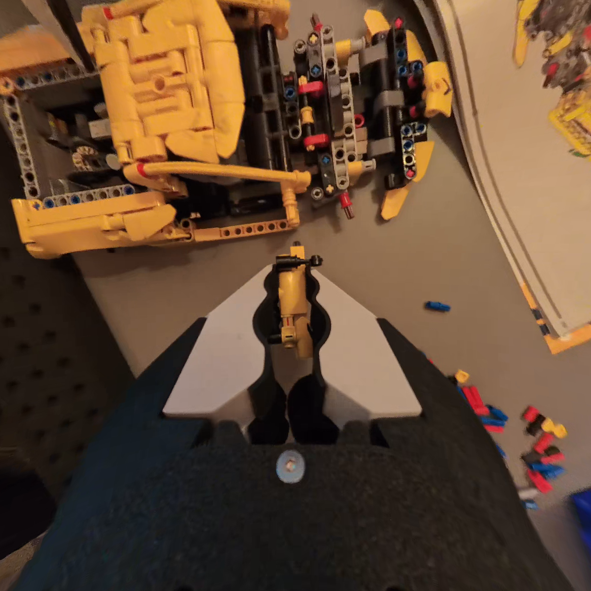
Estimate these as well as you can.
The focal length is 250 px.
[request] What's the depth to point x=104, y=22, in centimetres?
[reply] 10.8 centimetres from the camera.
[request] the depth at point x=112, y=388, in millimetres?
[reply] It's 186 millimetres away.
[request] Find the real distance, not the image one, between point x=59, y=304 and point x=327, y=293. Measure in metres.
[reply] Just about 0.195 metres.
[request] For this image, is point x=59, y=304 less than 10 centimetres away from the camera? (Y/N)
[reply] N
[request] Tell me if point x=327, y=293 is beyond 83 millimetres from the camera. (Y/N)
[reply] Y
